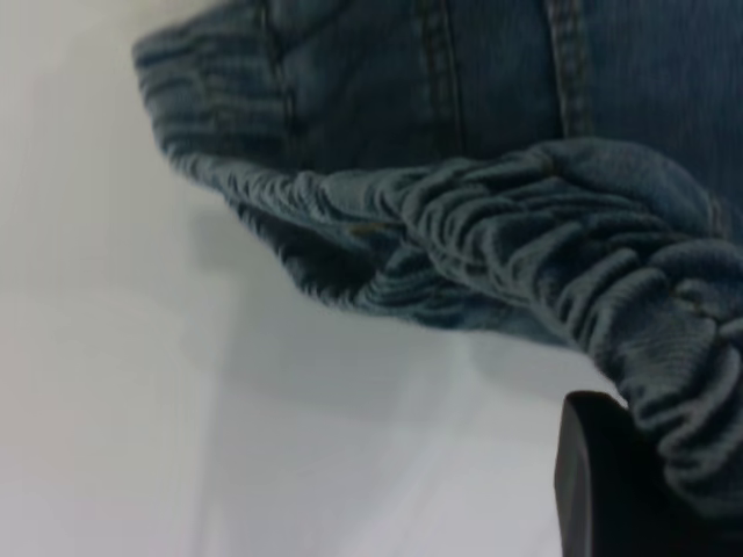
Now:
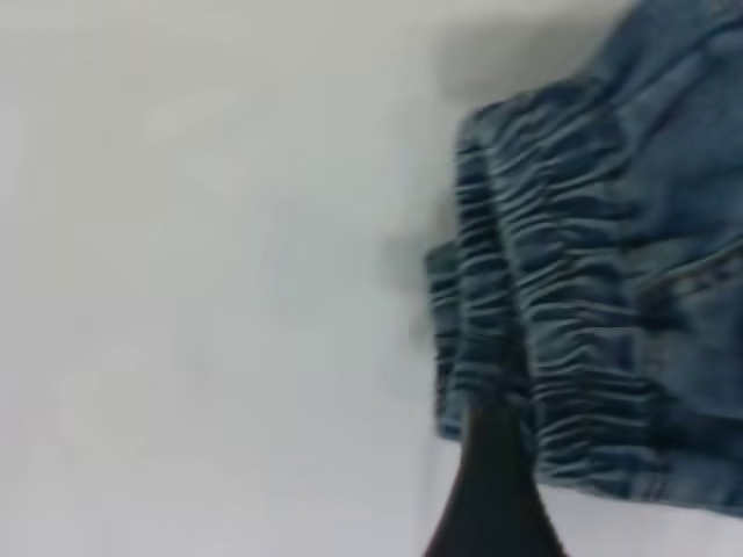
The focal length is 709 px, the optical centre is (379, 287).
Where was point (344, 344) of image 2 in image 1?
[43, 105]
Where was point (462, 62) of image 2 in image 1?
out of view
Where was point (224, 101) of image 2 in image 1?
out of view
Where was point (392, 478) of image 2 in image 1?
[116, 278]
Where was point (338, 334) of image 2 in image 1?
[34, 92]
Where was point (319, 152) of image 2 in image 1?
out of view
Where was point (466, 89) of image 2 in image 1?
out of view
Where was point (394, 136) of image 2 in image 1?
out of view
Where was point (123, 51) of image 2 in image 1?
out of view
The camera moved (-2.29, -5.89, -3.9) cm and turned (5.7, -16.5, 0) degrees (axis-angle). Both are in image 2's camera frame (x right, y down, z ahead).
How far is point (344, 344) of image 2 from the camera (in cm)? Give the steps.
Same point in image 1: (43, 105)
Lens distortion: small
With the camera's turn undone = (43, 105) rotated by (-5.7, 16.5, 0) degrees = (273, 191)
Parallax in y = 191 − 344 = -153 px
Pixels from centre = 191 − 287 = -96 px
Depth = (focal length × move down − pixels from centre × move ahead) / parallax = (709 × (-5.89) − (-96) × (-3.9)) / (-153) = (-4176.01 − 374.4) / (-153) = -4550.41 / (-153) = 29.7 cm
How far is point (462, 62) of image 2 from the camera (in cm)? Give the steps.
Same point in image 1: out of view, so can't triangulate
Depth by eye ≈ 27.4 cm
